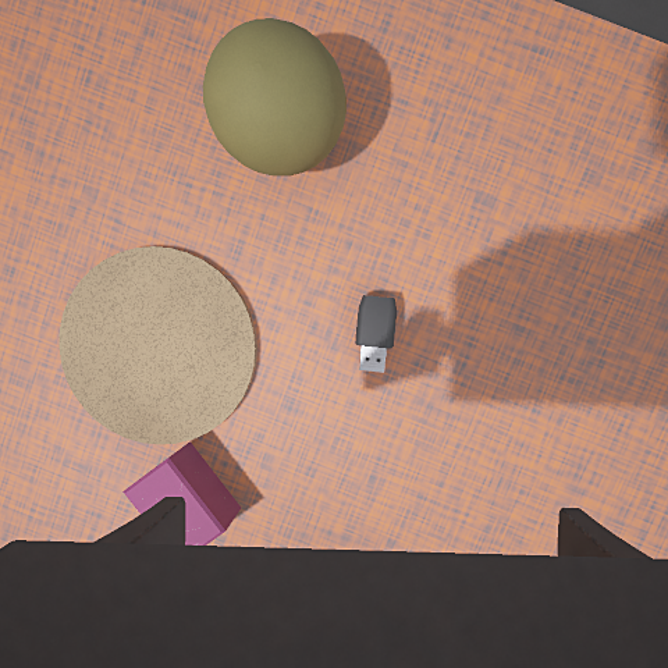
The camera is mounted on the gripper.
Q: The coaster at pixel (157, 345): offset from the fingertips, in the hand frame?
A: Left by 104 millimeters / up by 41 millimeters / forward by 94 millimeters
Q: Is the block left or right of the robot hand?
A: Left
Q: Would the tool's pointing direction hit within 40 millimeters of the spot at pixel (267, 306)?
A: No
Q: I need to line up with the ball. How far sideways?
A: Left by 34 millimeters
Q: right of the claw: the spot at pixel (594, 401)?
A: Yes
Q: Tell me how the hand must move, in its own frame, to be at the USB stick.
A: Right by 1 millimeter / up by 49 millimeters / forward by 86 millimeters
